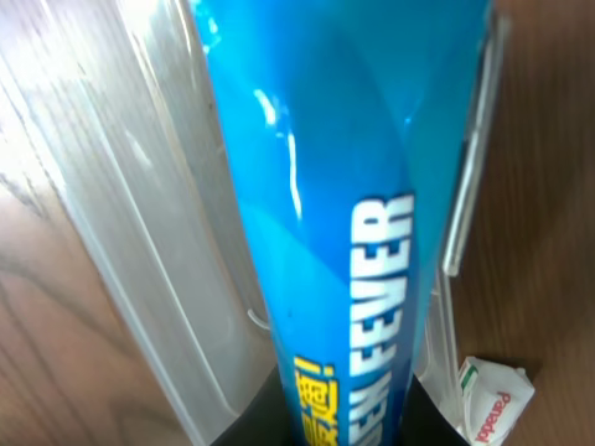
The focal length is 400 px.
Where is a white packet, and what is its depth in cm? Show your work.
Position in the image: (497, 388)
Opposite edges: (464, 401), (527, 401)
Span in pixels = 527 - 464 = 63 px
Real span ≈ 4.8 cm
Depth = focal length * real span / span in pixels = 400 * 4.8 / 63 = 30.5 cm
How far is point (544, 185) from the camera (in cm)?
26.5
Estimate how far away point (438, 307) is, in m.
0.298
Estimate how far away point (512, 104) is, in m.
0.243
